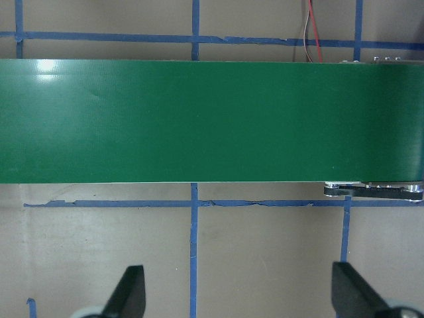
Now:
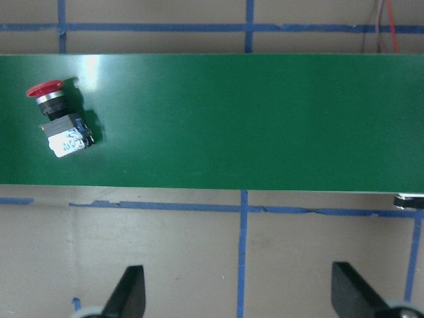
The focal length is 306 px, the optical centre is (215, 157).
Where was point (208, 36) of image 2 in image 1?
[158, 45]
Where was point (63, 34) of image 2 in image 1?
[21, 41]
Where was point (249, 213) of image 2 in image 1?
[199, 207]
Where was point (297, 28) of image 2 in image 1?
[237, 41]
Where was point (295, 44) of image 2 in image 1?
[235, 55]
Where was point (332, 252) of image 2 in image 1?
[275, 240]
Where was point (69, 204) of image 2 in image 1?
[24, 205]
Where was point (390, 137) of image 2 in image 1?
[314, 133]
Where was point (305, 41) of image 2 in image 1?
[244, 52]
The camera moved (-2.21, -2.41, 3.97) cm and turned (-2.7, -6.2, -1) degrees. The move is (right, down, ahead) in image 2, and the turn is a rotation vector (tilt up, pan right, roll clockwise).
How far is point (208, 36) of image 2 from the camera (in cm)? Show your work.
Same point in image 1: (158, 45)
Lens distortion: small
Corrected for the turn = (158, 45) rotated by (2.7, 6.2, 1) degrees = (193, 29)
Shift in x = 193 - 208 = -15 px
Pixels from centre = 193 - 215 = -22 px
Depth = (focal length * move right - pixels from centre * move ahead) / shift = (306 * (-2.21) - (-22) * 3.97) / (-15) = (-676.26 - (-87.34)) / (-15) = -588.92 / (-15) = 39.3 cm
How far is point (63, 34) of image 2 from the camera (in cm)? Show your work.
Same point in image 1: (21, 41)
Lens distortion: small
Corrected for the turn = (21, 41) rotated by (2.7, 6.2, 1) degrees = (64, 29)
Shift in y = 29 - 34 = -5 px, too small to triangulate
Depth ≈ 39.6 cm
